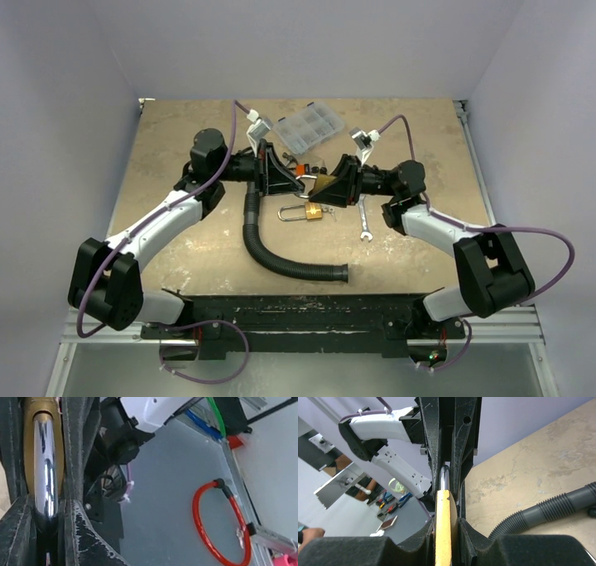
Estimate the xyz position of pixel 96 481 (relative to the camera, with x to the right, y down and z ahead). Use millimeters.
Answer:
(-83, 1, 583)

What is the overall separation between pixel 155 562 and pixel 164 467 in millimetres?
242

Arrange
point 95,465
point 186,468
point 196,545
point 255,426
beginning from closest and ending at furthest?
point 95,465 < point 196,545 < point 186,468 < point 255,426

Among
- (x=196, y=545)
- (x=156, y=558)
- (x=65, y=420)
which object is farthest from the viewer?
(x=196, y=545)

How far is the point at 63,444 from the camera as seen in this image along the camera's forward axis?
165 mm

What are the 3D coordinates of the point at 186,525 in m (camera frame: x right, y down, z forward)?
(0.068, 0.084, 0.761)

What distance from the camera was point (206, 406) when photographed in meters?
1.161

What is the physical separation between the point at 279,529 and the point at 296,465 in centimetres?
48.0

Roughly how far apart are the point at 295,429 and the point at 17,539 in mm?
3154

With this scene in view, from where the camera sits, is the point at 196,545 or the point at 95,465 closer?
the point at 95,465

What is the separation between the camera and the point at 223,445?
112.0 cm

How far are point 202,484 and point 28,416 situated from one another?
765 millimetres

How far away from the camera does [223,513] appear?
2.926 feet

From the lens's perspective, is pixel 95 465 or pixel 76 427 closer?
pixel 76 427

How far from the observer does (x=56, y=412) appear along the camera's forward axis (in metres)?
0.161

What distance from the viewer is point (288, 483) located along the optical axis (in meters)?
2.908

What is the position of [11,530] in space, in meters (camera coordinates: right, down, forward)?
(-0.038, 0.014, 0.097)

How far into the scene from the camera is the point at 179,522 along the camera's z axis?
2.455ft

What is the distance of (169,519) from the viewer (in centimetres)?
72.6

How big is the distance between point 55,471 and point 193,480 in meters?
0.744

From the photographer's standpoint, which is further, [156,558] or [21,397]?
[156,558]

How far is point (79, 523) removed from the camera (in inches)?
4.29

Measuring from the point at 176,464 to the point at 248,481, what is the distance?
7.653ft
